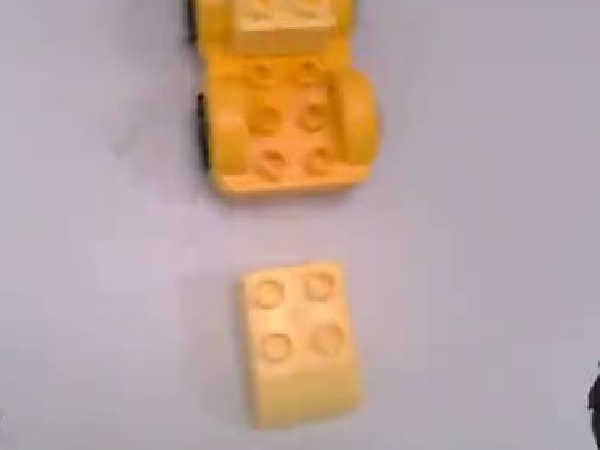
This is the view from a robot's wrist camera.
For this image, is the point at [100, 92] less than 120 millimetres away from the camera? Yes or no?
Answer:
No.
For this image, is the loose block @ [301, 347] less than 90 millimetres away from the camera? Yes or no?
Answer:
No.
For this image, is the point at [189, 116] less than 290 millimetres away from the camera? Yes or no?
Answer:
Yes.
